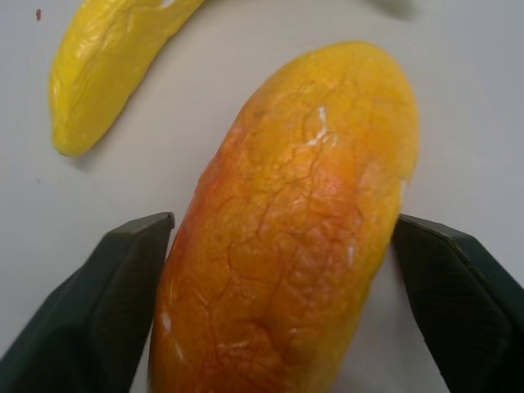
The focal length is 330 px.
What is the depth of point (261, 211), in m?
0.060
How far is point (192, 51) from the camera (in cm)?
12.7
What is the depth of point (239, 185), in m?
0.063
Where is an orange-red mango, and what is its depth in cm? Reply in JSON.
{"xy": [295, 238], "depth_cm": 5.9}
